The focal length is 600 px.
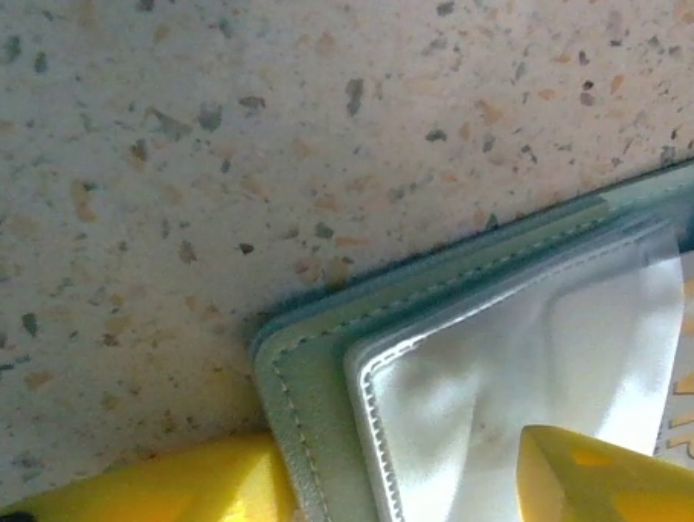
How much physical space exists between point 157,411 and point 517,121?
2.48 inches

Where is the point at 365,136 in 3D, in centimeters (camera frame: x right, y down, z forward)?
(0.2, -1.6, 7.4)

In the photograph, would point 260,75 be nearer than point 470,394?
Yes

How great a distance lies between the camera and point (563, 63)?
0.078 metres

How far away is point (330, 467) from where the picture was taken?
9.0 centimetres

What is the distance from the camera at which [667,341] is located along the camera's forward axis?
95mm

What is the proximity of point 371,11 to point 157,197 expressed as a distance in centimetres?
3.3

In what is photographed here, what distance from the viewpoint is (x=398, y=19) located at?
6.9 centimetres

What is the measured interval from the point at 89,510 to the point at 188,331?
0.074ft

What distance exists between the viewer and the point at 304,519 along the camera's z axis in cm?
9.4

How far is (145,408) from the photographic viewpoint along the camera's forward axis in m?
0.082

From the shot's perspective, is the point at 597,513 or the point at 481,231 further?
the point at 481,231

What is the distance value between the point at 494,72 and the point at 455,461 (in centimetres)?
5.8

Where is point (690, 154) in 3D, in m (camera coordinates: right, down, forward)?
(0.057, -0.018, 0.094)

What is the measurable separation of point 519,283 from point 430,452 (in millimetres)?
29

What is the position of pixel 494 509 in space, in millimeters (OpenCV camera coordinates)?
(25, 42, 100)

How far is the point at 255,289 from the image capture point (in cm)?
7.9

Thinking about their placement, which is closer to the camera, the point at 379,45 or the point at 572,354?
the point at 379,45

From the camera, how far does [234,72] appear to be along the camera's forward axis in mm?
66

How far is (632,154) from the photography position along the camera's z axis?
0.090m
